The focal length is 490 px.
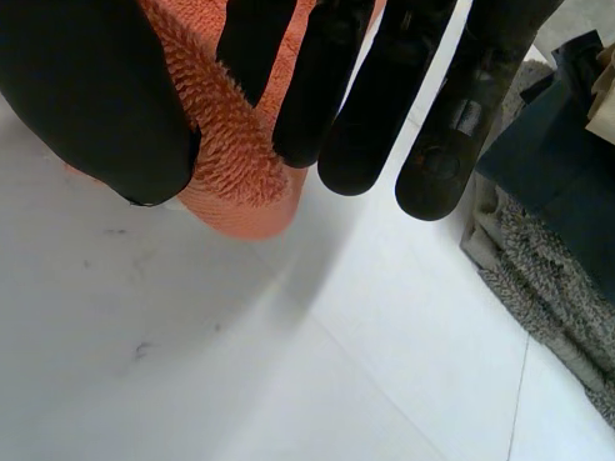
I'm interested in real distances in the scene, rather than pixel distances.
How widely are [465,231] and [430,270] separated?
0.04 meters

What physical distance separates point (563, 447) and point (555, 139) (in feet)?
0.45

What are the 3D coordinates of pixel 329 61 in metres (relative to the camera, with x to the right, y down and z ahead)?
(0.006, -0.046, 0.131)

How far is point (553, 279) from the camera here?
0.751 feet

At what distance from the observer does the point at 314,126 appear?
0.437 feet

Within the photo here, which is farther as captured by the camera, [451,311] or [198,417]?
[451,311]

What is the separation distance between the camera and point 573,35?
0.56 meters

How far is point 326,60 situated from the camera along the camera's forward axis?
0.430ft

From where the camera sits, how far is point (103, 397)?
116 millimetres

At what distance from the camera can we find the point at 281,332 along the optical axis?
158mm

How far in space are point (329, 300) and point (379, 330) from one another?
2.4cm

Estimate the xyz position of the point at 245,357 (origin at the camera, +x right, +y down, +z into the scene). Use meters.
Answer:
(-0.018, 0.037, 0.145)

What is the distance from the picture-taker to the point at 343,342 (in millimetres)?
172

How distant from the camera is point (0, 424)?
0.10 m

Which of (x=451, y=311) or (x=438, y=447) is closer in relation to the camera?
(x=438, y=447)

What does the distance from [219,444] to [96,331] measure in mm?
43

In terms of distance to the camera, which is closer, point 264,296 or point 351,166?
point 351,166
